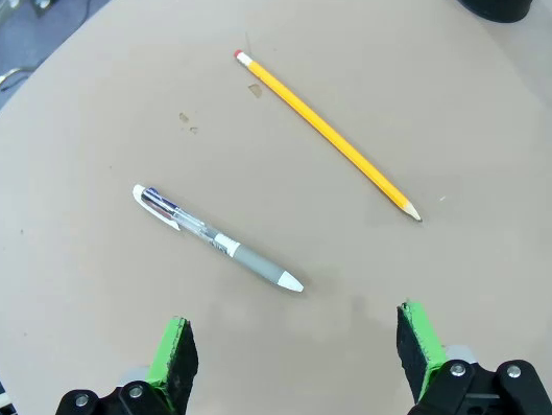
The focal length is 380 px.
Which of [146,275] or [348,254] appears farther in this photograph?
[146,275]

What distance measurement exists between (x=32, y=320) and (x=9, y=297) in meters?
0.039

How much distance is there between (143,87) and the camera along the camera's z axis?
290 mm

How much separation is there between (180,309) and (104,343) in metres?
0.077

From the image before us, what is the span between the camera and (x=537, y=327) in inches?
8.35

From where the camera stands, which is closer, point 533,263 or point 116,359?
point 533,263

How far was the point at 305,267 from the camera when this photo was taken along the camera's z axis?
24.9cm

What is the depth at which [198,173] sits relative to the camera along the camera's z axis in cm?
27.1

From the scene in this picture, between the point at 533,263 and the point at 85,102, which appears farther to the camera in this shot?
the point at 85,102

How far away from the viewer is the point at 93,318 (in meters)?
0.273

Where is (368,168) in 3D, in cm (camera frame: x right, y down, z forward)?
(6.1, -2.6, 24.4)

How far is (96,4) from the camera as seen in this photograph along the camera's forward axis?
1.457m

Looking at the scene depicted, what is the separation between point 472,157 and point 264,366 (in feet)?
0.669

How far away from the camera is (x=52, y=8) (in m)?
1.517

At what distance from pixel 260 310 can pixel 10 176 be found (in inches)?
10.92

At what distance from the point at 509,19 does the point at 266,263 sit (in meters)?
0.272

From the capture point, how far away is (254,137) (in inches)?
10.51

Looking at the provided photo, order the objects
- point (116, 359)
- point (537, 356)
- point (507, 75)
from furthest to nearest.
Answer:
point (116, 359) > point (507, 75) > point (537, 356)

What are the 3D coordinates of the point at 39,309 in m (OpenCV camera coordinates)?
(-0.213, 0.090, 0.284)

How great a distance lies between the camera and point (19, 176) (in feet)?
1.004

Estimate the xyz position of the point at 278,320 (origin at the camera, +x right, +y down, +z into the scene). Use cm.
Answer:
(0.1, 7.6, 24.7)

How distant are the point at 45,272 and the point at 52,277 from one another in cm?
1.0

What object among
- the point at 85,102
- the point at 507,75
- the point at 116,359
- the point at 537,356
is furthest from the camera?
the point at 85,102
